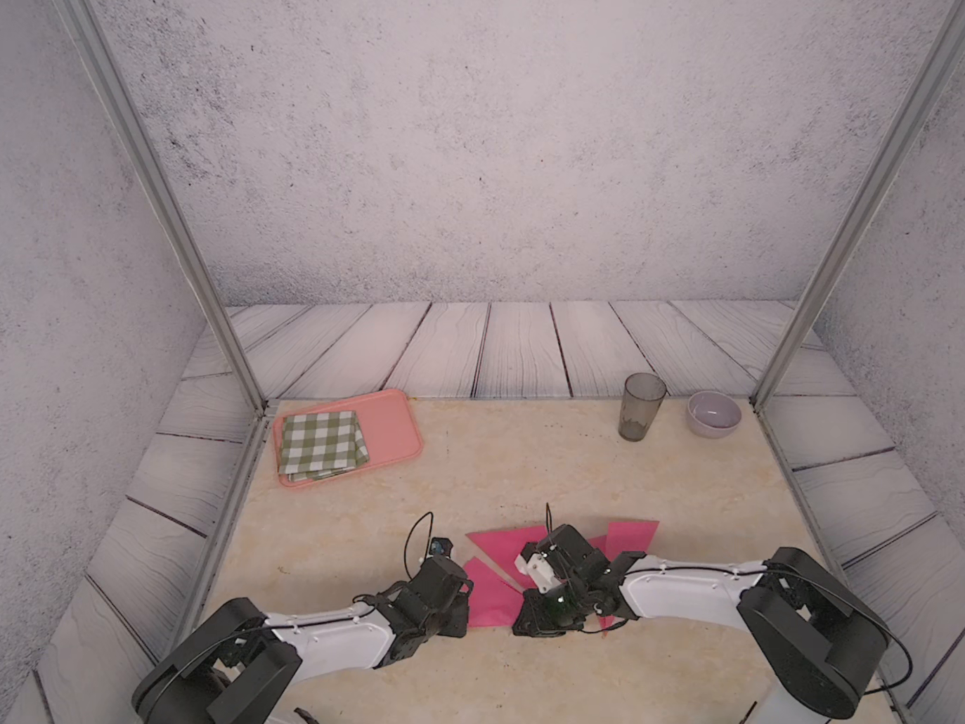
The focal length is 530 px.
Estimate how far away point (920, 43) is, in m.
0.759
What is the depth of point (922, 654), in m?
0.825
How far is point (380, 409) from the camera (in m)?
1.227
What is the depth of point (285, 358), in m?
1.188
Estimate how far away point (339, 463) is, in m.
1.110
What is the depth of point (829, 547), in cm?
103.5
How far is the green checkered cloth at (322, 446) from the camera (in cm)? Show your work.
Edge pixels: (280, 450), (365, 442)
Actual size ≈ 18.3 cm
Apparent size = sqrt((365 - 280)^2 + (450 - 442)^2) = 85 px
Depth = focal length * actual size / apparent size = 530 * 18.3 / 85 = 114.1 cm
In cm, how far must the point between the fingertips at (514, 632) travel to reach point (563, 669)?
9.4
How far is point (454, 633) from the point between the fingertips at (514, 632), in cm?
11.3
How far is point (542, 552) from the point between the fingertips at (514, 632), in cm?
19.7
